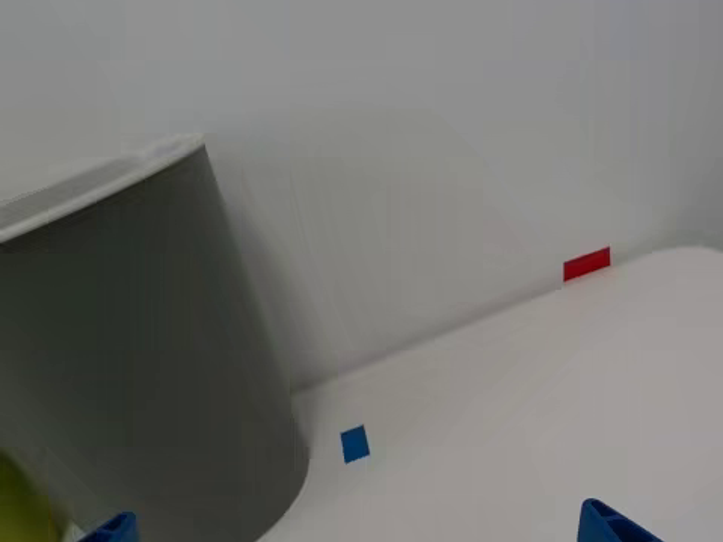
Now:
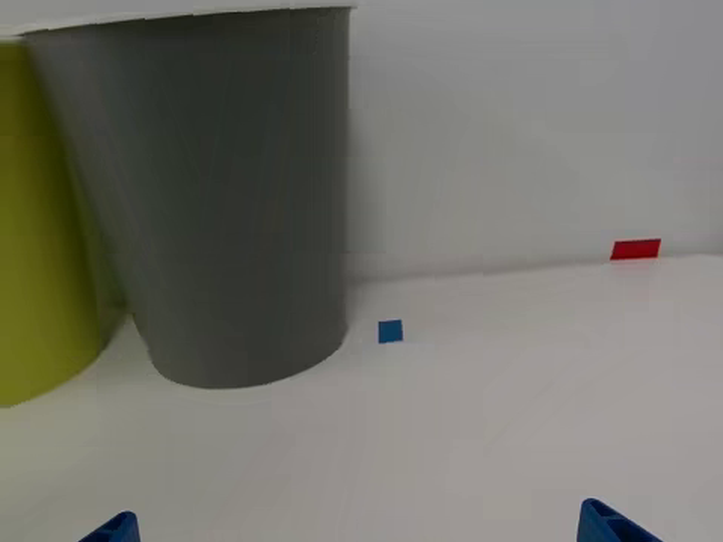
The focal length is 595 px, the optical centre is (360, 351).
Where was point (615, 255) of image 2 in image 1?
[567, 276]
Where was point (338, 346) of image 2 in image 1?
[305, 476]
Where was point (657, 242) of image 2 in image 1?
[607, 250]
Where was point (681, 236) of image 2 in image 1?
[629, 236]
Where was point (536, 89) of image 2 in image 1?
[432, 141]
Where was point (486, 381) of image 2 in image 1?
[468, 489]
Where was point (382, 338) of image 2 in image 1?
[348, 457]
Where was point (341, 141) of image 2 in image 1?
[236, 281]
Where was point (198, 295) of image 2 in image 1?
[130, 497]
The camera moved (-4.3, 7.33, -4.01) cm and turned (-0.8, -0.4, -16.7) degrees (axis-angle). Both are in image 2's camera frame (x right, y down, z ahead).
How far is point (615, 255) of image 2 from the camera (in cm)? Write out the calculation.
In image 1: (567, 276)
Lens distortion: small
With the camera's turn undone = (567, 276) rotated by (0.8, 0.4, 16.7) degrees = (586, 331)
Disparity in y = 331 - 255 = 76 px
Pixels from centre = 331 - 351 = -20 px
Depth = (focal length × move down - pixels from centre × move ahead) / disparity = (595 × 7.33 - (-20) × (-4.01)) / 76 = (4361.35 - 80.2) / 76 = 4281.15 / 76 = 56.3 cm
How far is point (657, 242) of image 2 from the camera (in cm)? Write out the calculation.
In image 1: (607, 250)
Lens distortion: small
With the camera's turn undone = (607, 250) rotated by (0.8, 0.4, 16.7) degrees = (632, 318)
Disparity in y = 318 - 242 = 76 px
Pixels from centre = 318 - 351 = -33 px
Depth = (focal length × move down - pixels from centre × move ahead) / disparity = (595 × 7.33 - (-33) × (-4.01)) / 76 = (4361.35 - 132.33) / 76 = 4229.02 / 76 = 55.6 cm
